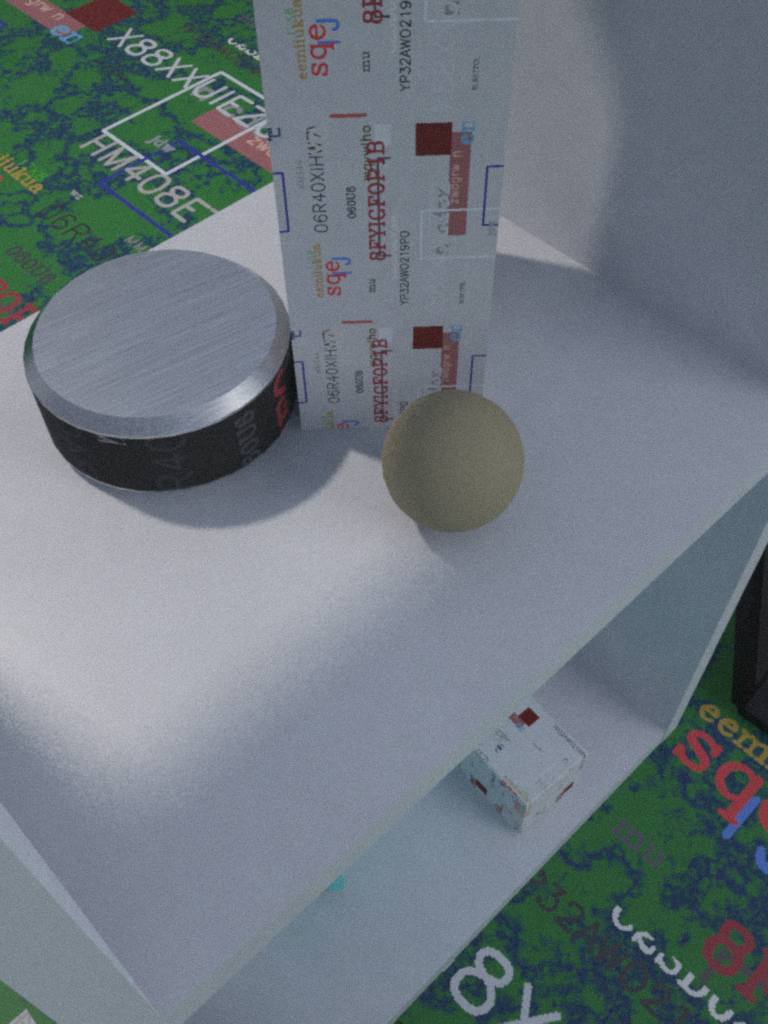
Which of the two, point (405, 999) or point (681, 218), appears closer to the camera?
point (681, 218)

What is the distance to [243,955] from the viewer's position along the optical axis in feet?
0.827

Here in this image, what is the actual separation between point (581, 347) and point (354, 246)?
0.379ft

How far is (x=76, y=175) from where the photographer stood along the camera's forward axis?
0.884 meters

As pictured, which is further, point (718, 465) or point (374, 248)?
point (718, 465)

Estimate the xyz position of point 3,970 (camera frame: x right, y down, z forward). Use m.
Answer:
(-0.061, 0.073, 0.164)

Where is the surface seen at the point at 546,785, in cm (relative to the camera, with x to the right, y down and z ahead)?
(7.8, 13.2, 49.6)

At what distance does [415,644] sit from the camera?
296 millimetres

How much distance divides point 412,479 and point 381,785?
0.085 meters

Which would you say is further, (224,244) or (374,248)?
(224,244)

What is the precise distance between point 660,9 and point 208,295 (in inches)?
6.44

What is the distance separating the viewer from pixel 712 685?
585 mm

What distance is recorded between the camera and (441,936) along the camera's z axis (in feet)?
1.614

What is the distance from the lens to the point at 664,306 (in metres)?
0.376

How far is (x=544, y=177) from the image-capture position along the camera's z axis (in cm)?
38.4

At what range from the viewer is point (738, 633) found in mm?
527
